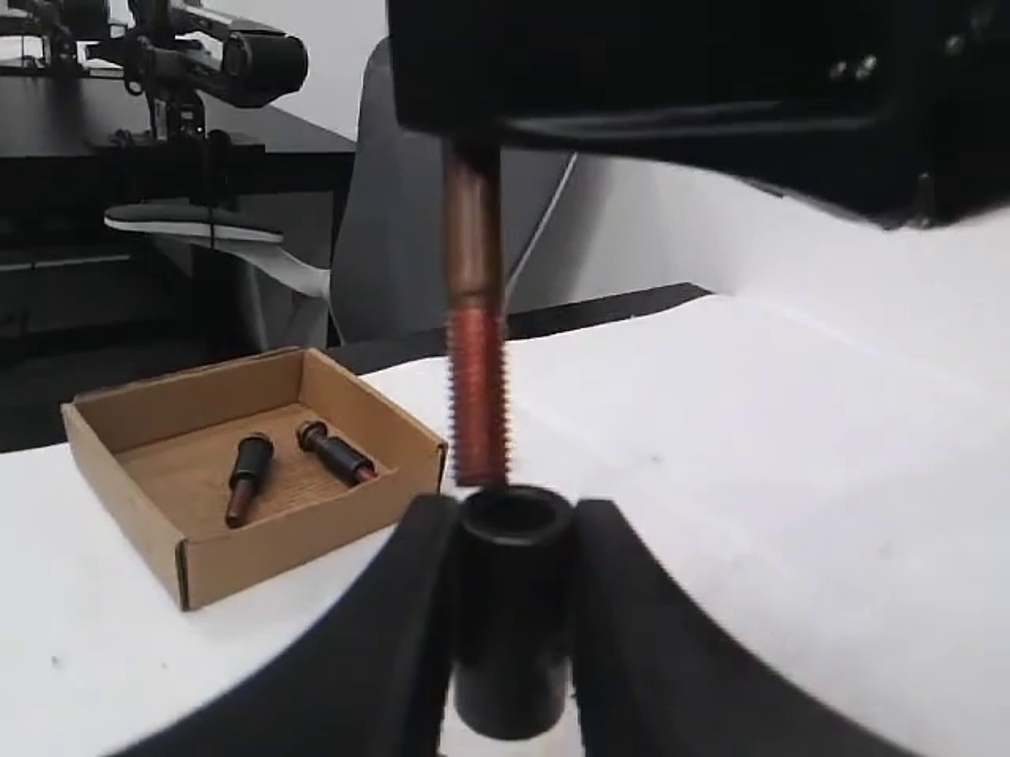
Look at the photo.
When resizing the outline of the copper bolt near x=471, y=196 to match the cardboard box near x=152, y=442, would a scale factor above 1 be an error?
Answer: no
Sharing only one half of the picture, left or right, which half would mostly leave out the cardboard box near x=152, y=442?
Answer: right
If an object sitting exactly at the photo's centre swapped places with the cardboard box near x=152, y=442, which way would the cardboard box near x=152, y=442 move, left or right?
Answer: right
